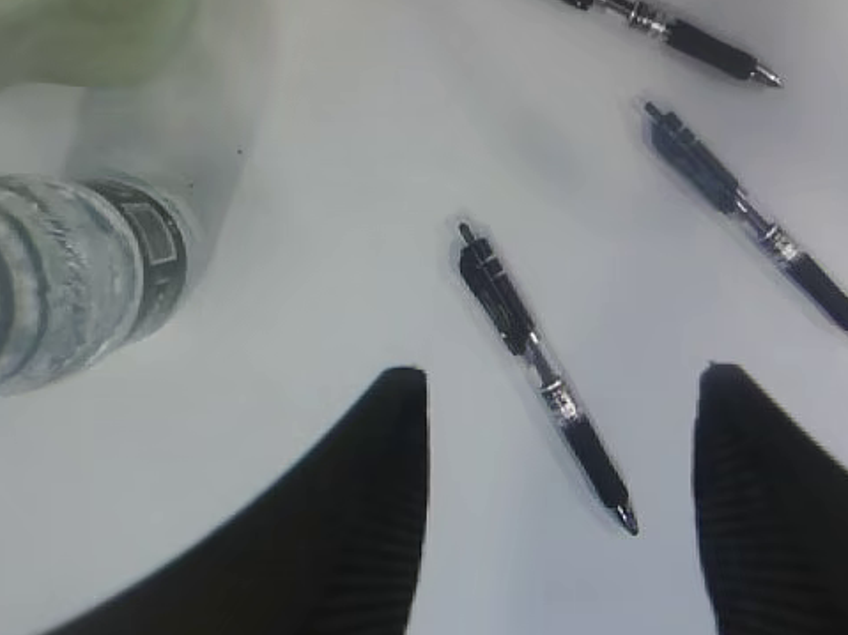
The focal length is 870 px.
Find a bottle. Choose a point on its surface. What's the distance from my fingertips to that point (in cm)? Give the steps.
Where the fingertips would meet: at (563, 428), depth ≈ 12.0 cm
Bottle: at (89, 262), depth ≈ 23.3 cm
Forward = object depth - fingertip depth = 23.3 - 12.0 = 11.3 cm
Right of the fingertips ≈ -12.4 cm
Down from the fingertips ≈ -1.5 cm
Distance = √(forward² + right² + down²) = √(11.3² + (-12.4)² + (-1.5)²) = 16.8 cm
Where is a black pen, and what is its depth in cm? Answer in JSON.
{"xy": [675, 140], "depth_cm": 36.6}
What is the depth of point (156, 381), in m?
0.34
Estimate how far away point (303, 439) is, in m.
0.35
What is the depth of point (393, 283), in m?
0.35
